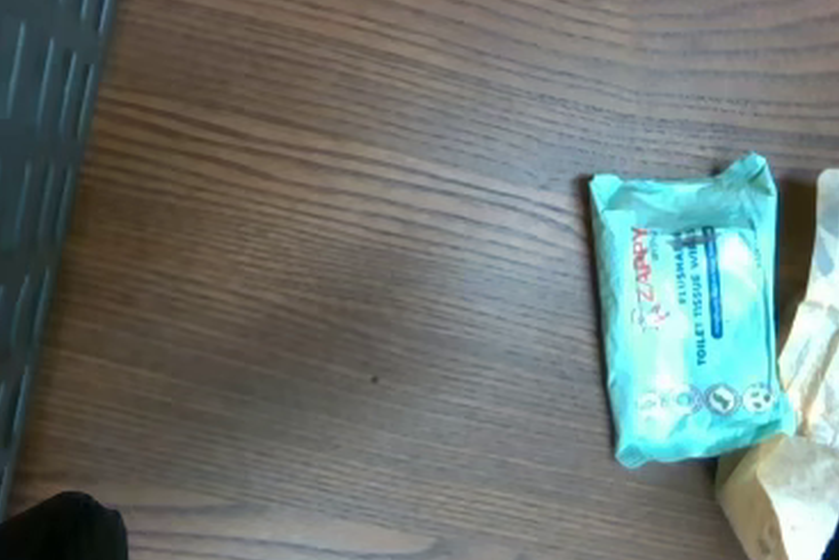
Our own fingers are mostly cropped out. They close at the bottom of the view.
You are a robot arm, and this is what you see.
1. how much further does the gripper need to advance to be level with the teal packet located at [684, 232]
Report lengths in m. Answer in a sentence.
The along-axis distance from the fingertips to the teal packet located at [684, 232] works out to 0.212 m.
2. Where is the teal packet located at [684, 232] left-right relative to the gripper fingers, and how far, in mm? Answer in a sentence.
The side offset from the fingertips to the teal packet located at [684, 232] works out to 89 mm right.
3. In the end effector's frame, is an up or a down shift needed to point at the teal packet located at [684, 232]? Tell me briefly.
It's down.
